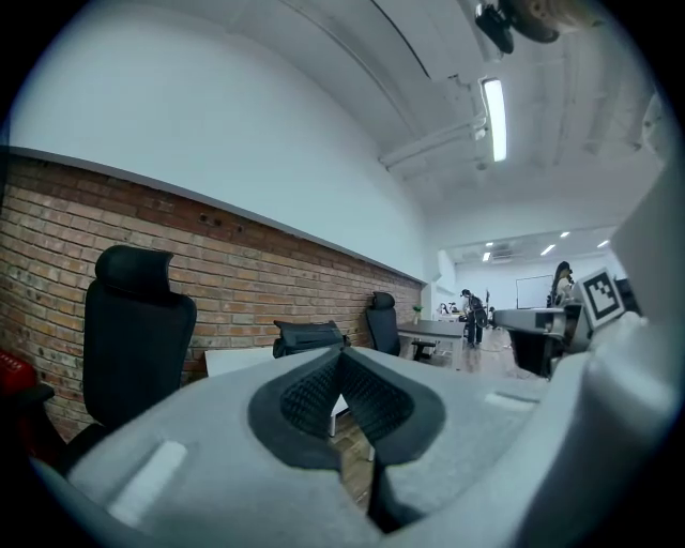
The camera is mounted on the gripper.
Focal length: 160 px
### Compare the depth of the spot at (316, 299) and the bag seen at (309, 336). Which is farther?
The spot at (316, 299).

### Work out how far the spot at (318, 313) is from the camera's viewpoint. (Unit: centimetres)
Around 110.5 centimetres.

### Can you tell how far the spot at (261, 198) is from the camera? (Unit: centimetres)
Around 71.3 centimetres.

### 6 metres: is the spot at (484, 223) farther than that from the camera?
No.

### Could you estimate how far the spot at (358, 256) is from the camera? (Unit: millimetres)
Around 1337 millimetres.

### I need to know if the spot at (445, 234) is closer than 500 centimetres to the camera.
Yes.

